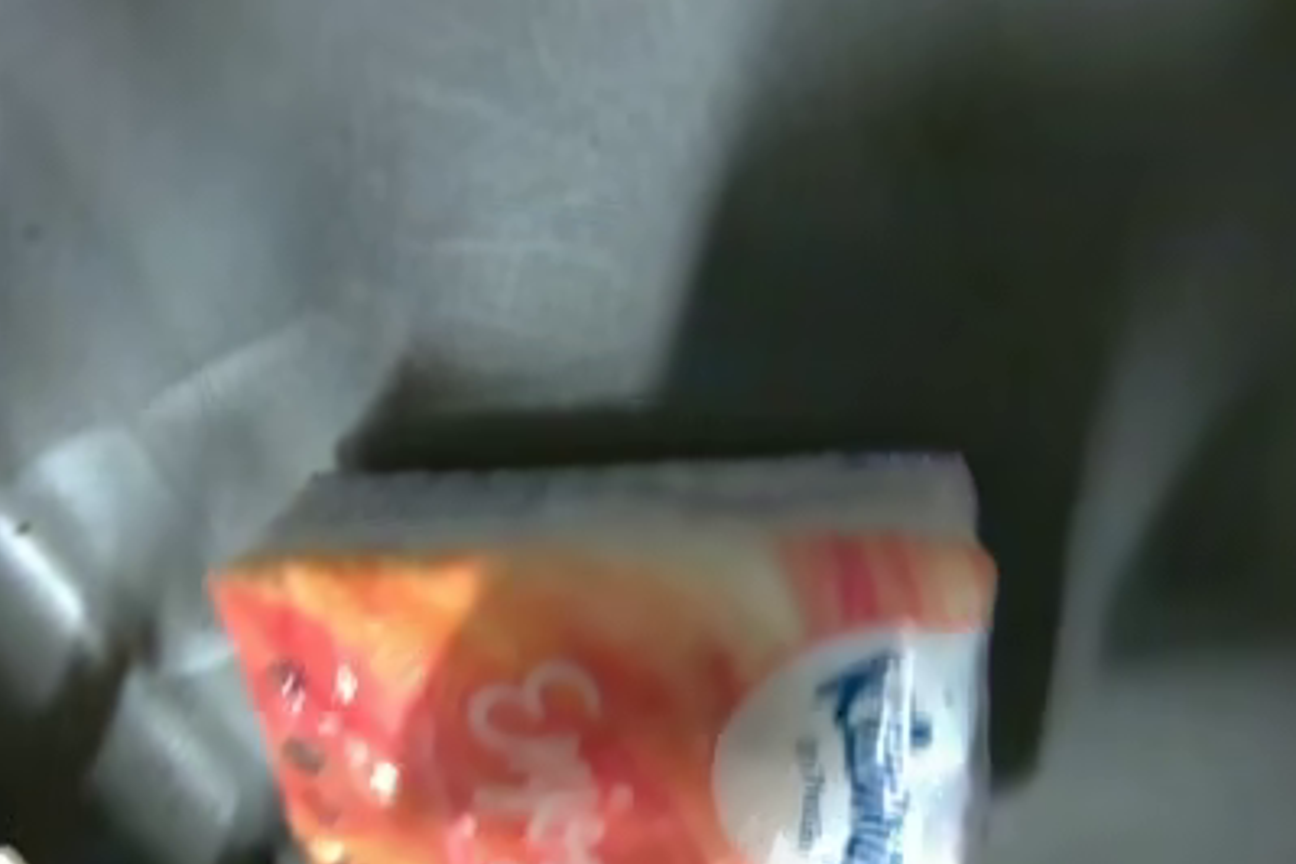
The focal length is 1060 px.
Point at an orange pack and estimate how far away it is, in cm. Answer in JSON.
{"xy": [612, 677], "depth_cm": 8.8}
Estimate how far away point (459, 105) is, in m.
0.10
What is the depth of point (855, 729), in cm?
8.6
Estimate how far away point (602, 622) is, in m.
0.09
